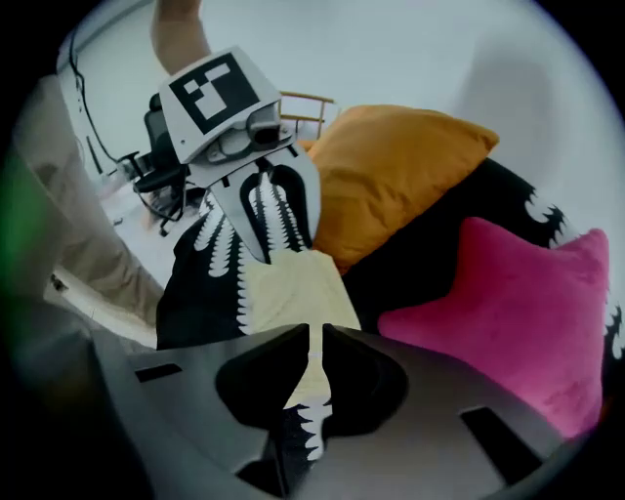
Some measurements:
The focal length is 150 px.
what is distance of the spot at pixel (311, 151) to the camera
44.0 cm.
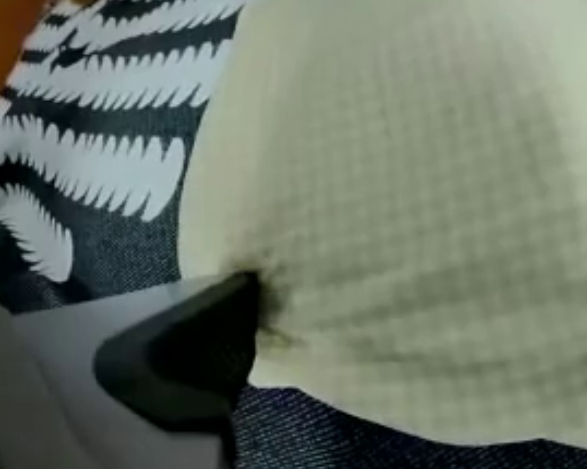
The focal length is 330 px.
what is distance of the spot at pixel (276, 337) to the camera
11.9 cm.
